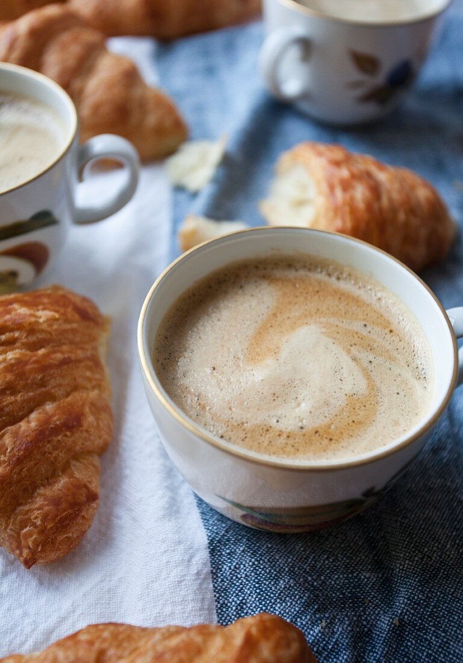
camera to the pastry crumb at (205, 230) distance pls 40.0 cm
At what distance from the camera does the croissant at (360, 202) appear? 38.7 cm
